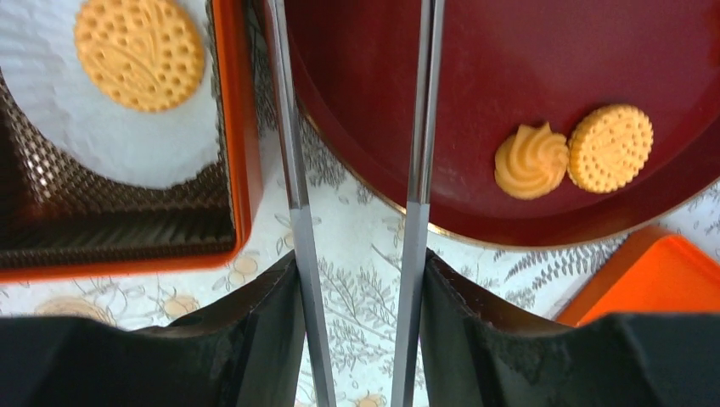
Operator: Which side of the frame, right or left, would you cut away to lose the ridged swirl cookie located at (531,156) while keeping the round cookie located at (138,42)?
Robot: Right
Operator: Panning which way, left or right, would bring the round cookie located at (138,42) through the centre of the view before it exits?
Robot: Left
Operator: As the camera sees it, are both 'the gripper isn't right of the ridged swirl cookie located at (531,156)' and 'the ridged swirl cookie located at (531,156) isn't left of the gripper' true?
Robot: Yes
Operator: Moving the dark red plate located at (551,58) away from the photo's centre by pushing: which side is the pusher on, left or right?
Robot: Left
